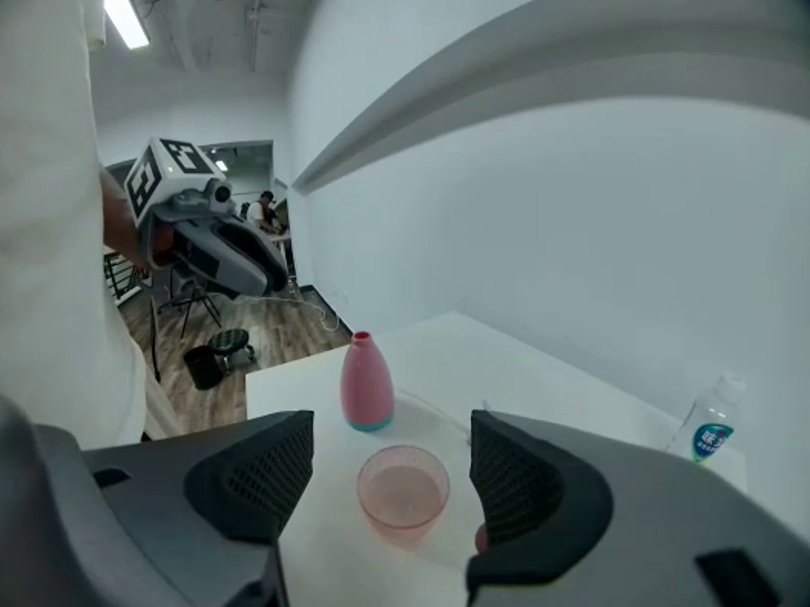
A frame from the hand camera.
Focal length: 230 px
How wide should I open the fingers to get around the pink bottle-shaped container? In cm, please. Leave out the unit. 7.3
